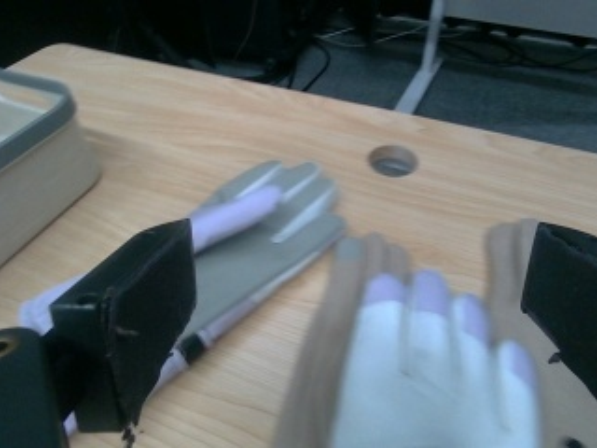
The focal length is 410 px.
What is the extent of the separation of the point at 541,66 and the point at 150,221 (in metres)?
1.86

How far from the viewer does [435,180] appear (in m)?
0.38

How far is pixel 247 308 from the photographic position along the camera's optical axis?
28.1 cm

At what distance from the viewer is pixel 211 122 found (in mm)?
464

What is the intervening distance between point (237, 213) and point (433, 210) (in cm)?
17.4

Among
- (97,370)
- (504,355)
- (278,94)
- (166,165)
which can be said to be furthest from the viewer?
(278,94)

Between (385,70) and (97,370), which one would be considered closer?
(97,370)

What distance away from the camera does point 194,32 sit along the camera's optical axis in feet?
5.16

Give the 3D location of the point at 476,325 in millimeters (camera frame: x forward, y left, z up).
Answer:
(239, -108, -61)

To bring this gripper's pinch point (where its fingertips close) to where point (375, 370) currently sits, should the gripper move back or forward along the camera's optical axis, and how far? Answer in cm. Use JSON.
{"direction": "forward", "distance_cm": 10.6}

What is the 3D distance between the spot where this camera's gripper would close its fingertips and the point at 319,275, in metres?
0.21

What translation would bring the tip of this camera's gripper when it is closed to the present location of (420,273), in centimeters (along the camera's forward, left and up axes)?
(15.9, -6.8, -2.7)

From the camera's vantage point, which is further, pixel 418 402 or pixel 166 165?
pixel 166 165

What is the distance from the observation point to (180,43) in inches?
62.89

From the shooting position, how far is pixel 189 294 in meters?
0.09

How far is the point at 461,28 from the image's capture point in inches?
72.22

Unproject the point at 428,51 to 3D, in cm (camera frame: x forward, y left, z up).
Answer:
(156.7, -51.1, 68.0)

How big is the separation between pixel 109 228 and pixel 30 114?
0.14m

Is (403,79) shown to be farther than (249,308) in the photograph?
Yes

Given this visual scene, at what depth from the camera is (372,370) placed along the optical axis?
0.717 feet

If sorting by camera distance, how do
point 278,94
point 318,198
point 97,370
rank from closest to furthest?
point 97,370
point 318,198
point 278,94

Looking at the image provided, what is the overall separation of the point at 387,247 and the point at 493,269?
84 millimetres

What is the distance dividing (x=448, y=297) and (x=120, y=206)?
11.68 inches

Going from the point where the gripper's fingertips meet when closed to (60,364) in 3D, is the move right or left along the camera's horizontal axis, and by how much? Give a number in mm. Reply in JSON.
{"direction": "left", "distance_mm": 49}

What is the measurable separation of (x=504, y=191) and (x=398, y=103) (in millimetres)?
1227

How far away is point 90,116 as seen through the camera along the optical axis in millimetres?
484

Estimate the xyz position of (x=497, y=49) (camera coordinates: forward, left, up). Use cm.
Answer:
(177.2, -89.4, 78.6)
